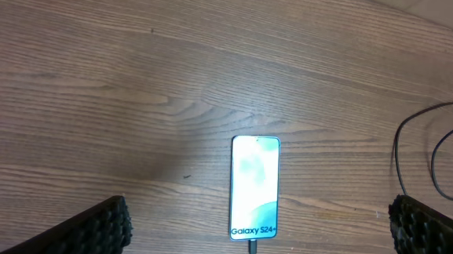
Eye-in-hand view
> How far does the phone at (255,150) lie from the point of view of this shot? No need to be exact.
About 39 cm.
